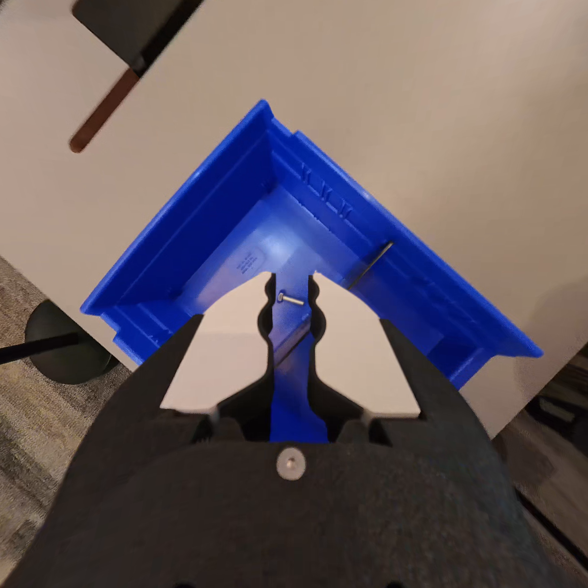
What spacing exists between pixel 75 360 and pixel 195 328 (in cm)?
127.5

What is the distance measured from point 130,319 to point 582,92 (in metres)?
0.518

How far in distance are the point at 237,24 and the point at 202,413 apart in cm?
40.0

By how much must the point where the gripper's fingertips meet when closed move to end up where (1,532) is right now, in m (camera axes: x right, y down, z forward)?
(-1.338, 1.099, 0.985)

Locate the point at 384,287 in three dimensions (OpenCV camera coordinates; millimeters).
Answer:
(103, -7, 280)

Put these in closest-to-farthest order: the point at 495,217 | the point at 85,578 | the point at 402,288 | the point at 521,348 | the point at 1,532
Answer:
the point at 85,578 → the point at 521,348 → the point at 402,288 → the point at 495,217 → the point at 1,532

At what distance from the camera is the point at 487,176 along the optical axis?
0.904 ft

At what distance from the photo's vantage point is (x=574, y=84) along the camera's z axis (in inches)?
10.57

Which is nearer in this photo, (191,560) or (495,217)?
(191,560)

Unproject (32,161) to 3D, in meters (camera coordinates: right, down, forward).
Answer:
(-0.310, -0.156, 0.292)

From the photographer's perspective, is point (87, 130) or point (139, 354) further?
point (87, 130)

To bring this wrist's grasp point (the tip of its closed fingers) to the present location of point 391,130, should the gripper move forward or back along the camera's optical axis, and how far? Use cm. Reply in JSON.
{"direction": "forward", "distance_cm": 13.4}

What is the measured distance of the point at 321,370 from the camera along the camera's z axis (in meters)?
0.074

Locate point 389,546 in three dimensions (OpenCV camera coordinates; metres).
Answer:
(0.015, 0.041, 0.040)

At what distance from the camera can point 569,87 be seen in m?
0.269

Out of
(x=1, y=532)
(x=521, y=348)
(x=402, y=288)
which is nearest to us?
(x=521, y=348)

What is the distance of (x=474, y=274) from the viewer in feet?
0.919

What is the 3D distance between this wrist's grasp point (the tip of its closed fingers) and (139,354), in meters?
0.142

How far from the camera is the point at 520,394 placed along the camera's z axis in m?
0.283

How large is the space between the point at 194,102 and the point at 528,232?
0.406m

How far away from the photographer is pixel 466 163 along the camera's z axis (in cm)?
27.6

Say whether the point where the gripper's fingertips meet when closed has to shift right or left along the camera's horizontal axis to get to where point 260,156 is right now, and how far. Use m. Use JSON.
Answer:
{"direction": "left", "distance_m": 0.030}

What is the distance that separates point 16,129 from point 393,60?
44.3 centimetres

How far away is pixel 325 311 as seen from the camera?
3.82 inches

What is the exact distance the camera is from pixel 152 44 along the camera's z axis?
11.26 inches

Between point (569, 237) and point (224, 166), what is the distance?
37.3cm

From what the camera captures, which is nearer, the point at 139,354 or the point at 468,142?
the point at 139,354
